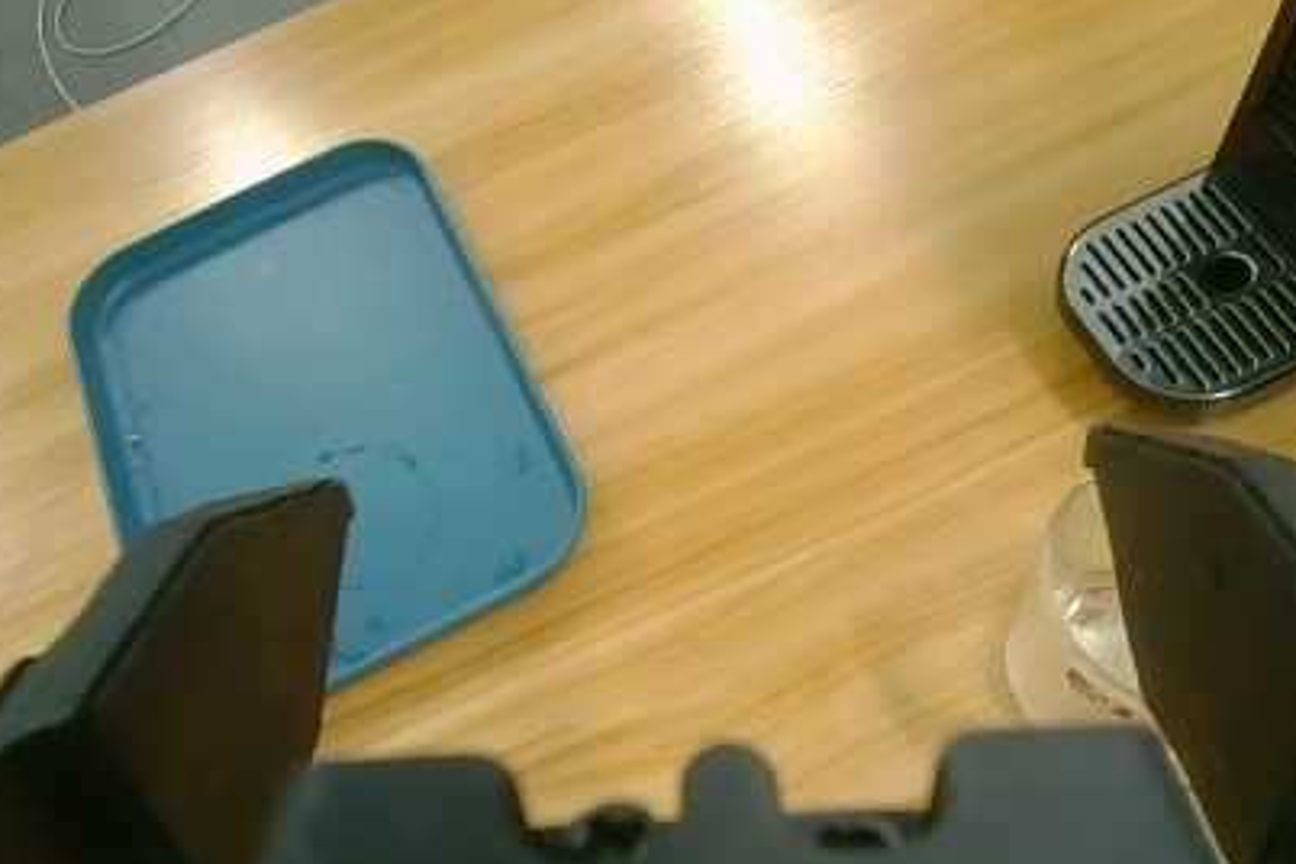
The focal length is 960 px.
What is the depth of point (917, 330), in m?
0.371
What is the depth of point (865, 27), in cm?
43.2
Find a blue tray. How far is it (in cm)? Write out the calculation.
Pixel: (307, 327)
Opposite edges: (117, 523), (507, 329)
Span in pixels = √((507 - 117)² + (523 - 329)²) = 436 px
True span ≈ 17.1 cm
Depth = focal length × true span / span in pixels = 960 × 17.1 / 436 = 37.7 cm
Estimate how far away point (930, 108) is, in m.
0.411
